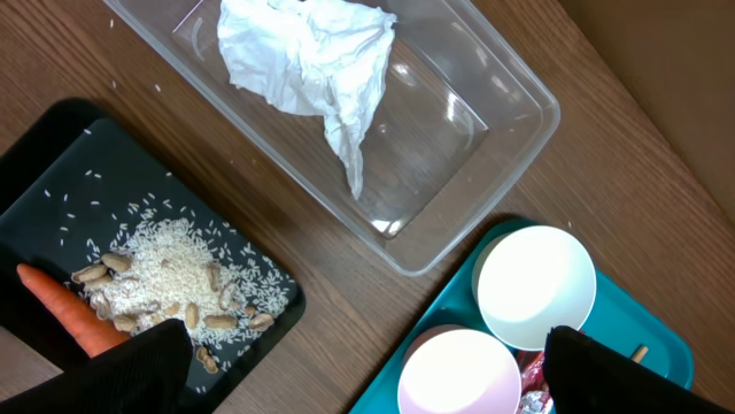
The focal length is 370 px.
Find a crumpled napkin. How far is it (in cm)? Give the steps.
Pixel: (310, 58)
Opposite edges: (230, 78), (378, 105)
Size in pixels = sqrt((378 - 230)**2 + (105 - 78)**2) = 150 px
Real size ~ 13.5 cm
Depth = focal length * real size / size in pixels = 370 * 13.5 / 150 = 33.3 cm
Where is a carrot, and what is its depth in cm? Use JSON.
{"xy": [63, 311], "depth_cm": 32.6}
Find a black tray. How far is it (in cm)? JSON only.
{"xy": [47, 183], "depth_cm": 33.5}
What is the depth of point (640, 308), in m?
0.409
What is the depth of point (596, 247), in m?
0.412
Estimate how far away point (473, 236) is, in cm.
39.3
